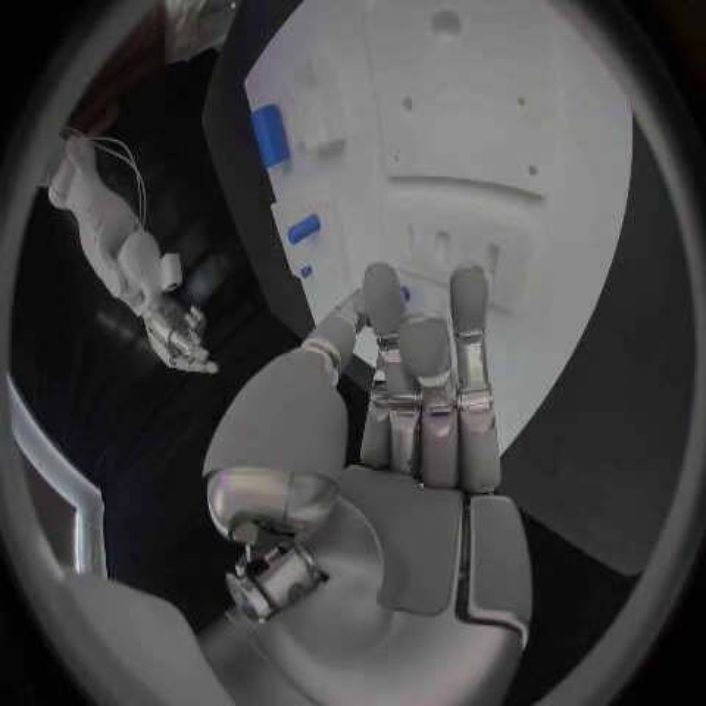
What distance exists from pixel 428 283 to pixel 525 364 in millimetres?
101

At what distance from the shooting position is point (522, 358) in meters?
0.133

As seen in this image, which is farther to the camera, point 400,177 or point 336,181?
point 336,181

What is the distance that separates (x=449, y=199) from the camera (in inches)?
4.57

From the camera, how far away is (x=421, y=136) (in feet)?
0.319

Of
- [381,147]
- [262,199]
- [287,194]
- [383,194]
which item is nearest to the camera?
[381,147]

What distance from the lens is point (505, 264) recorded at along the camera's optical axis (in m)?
0.105

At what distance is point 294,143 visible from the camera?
17.6 centimetres

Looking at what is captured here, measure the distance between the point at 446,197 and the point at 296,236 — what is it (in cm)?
14.6

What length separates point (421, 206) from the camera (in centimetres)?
12.6

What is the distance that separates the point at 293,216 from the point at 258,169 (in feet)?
0.454

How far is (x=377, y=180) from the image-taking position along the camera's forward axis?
0.475ft

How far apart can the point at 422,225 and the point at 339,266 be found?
4.69 inches

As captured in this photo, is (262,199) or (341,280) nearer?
(341,280)

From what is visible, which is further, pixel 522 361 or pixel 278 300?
pixel 278 300

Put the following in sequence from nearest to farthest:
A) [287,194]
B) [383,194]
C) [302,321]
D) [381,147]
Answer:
[381,147]
[383,194]
[287,194]
[302,321]

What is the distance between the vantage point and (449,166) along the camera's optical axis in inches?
3.85

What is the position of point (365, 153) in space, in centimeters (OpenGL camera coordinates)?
(0.7, 13.3, -13.6)

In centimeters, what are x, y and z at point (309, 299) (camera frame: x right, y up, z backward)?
(-8.9, 8.3, -37.3)

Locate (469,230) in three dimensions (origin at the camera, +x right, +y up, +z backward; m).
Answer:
(0.074, 0.065, -0.111)

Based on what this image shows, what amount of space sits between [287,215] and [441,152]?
0.219 meters

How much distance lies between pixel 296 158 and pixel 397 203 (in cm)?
14.7

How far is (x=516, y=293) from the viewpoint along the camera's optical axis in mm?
108
